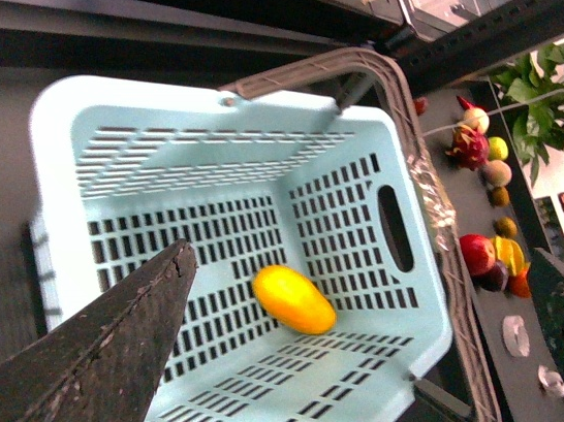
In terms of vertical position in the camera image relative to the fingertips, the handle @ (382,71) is further up.
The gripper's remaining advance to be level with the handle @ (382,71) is 7.7 inches.
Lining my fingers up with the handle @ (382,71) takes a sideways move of 1.3 inches right.
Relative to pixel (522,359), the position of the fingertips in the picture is higher.
